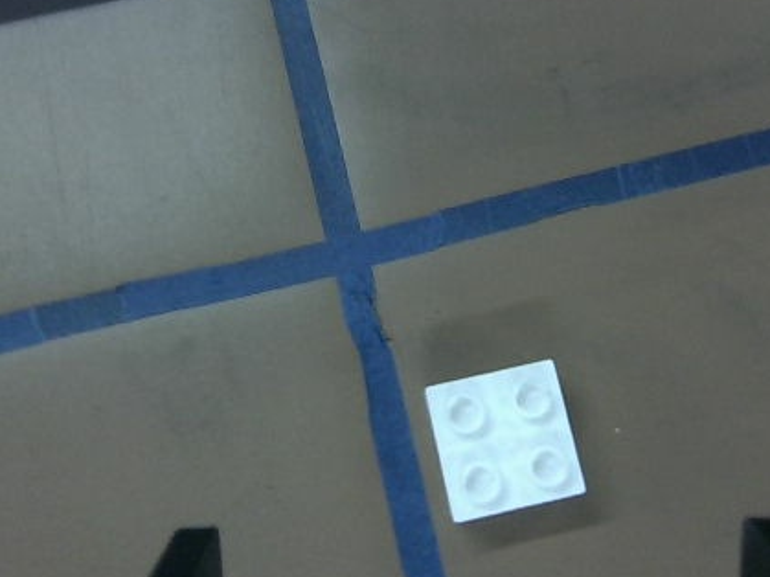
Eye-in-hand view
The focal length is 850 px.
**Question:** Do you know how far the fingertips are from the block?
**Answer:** 4.4 centimetres

